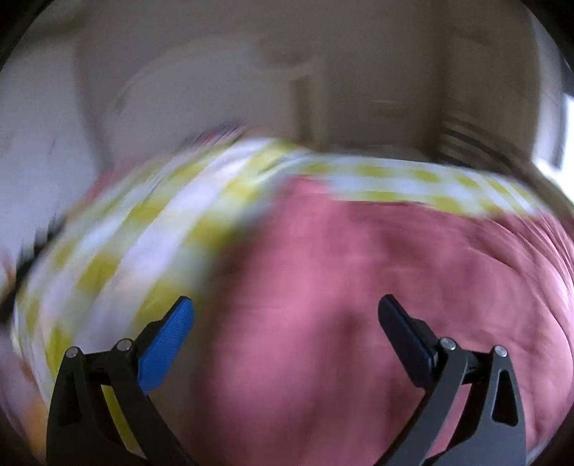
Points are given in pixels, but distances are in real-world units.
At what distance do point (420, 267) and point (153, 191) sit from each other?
0.364m

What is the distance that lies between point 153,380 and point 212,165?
363 millimetres

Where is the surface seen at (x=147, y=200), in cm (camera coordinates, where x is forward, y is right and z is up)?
(28.0, -20.3, 5.2)

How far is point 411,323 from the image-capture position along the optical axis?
0.258ft

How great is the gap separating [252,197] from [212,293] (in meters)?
0.187

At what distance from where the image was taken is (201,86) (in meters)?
0.979

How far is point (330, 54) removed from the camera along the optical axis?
807 mm

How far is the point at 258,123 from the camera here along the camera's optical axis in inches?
42.74

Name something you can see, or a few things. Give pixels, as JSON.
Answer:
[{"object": "pink fabric", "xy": [377, 287]}]

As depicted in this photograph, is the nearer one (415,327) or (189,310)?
(415,327)

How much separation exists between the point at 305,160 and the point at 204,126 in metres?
0.980

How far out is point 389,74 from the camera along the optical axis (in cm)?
80.5

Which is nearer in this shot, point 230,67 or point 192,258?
point 192,258

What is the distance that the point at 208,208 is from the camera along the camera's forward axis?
292 millimetres

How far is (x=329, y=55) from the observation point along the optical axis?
80.9 centimetres

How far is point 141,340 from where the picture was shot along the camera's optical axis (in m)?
0.067

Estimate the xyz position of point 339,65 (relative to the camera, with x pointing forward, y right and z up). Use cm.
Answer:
(83.6, 27.2, 84.9)

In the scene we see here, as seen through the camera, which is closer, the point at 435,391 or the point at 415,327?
the point at 435,391
